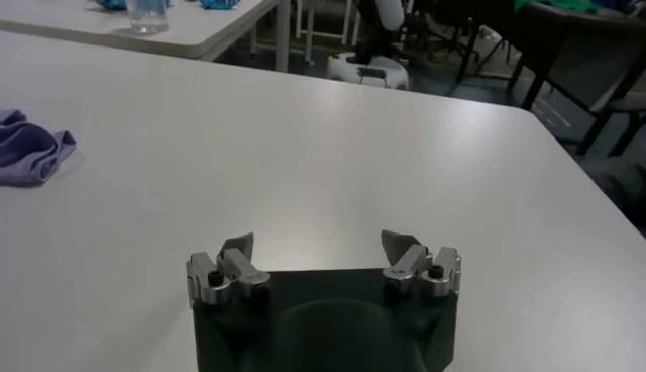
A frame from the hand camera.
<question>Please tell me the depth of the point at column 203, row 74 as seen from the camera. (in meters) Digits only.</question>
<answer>0.517</answer>
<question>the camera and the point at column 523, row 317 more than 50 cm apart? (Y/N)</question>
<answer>N.</answer>
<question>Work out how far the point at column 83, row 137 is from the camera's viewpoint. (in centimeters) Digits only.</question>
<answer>35.5</answer>
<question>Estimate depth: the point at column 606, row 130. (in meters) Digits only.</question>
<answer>2.379</answer>
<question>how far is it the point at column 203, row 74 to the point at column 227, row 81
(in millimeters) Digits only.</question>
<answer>45</answer>
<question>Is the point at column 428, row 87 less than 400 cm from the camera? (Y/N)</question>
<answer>Y.</answer>
